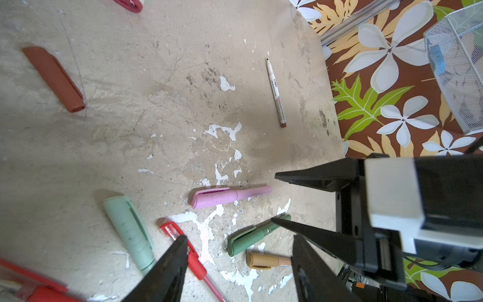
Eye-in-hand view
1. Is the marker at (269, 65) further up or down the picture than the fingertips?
Up
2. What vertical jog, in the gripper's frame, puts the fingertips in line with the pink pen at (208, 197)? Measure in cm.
3.9 cm down
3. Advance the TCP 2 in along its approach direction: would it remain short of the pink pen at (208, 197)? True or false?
True
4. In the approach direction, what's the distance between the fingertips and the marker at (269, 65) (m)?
0.305 m
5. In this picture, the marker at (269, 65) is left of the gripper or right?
Right
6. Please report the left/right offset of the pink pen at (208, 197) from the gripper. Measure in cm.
3.4 cm to the left
